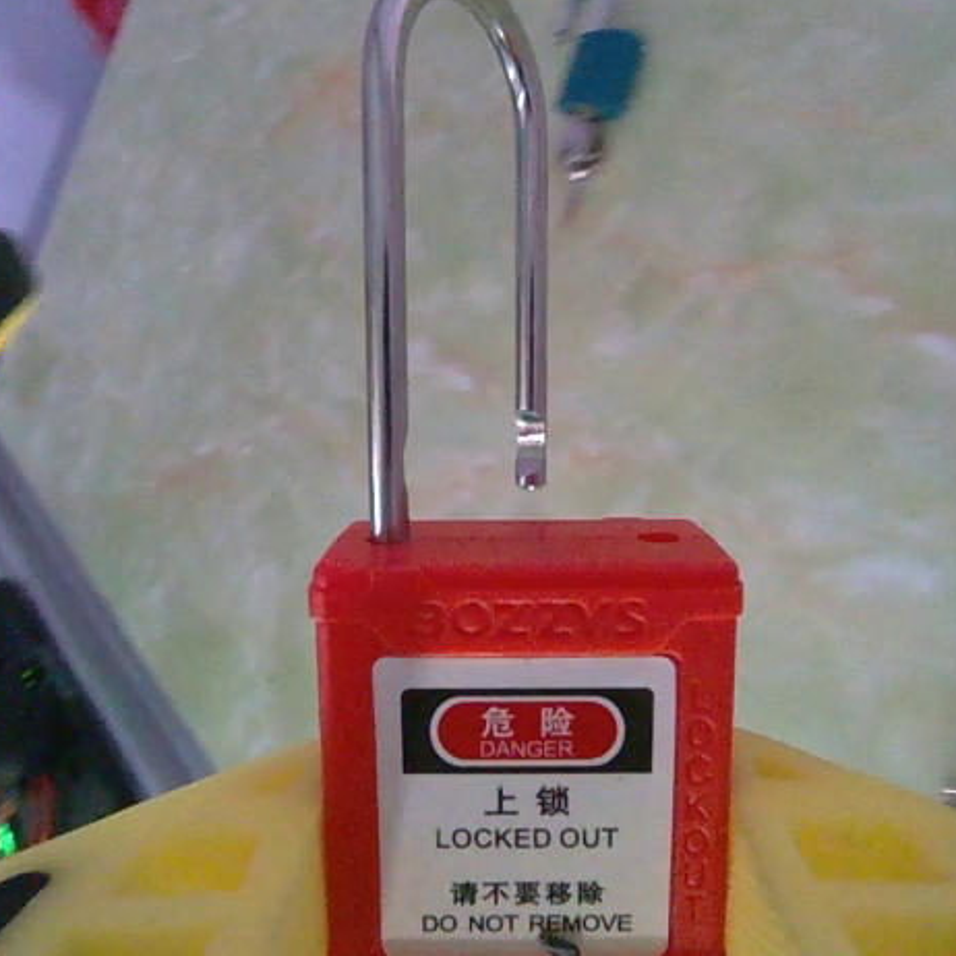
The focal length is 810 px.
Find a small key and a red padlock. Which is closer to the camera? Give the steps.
Small key: at (601, 75), depth ~ 25.2 cm
Red padlock: at (528, 675), depth ~ 6.9 cm
Depths: 6.9 < 25.2
Closer to the camera: red padlock
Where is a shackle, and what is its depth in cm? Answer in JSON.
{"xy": [385, 116], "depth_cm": 7.8}
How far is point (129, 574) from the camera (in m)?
0.398
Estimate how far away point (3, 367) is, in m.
0.541
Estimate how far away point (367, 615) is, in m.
0.068
